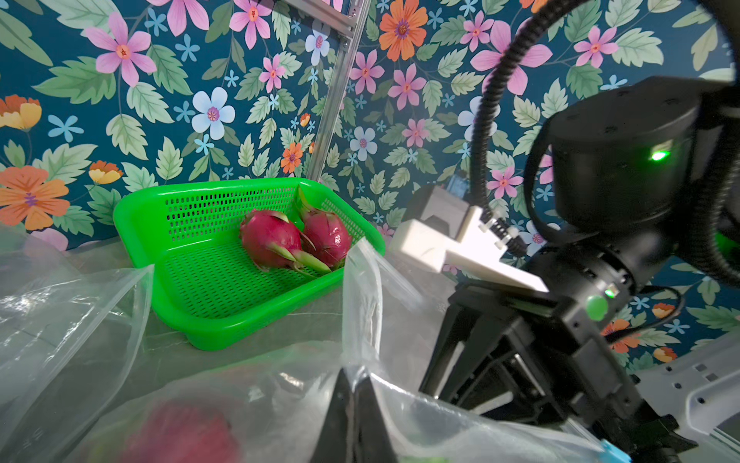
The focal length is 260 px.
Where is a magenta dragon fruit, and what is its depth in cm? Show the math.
Pixel: (268, 234)
Edges: (258, 266), (300, 233)
Span in pixels = sqrt((300 - 258)^2 + (266 - 233)^2) = 53 px
True span: about 9.0 cm
Depth = focal length * true span / span in pixels = 260 * 9.0 / 53 = 44.2 cm
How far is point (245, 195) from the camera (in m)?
0.49
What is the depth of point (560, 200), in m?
0.16
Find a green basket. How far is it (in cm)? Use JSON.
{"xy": [217, 298], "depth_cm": 39.8}
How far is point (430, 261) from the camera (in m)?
0.14
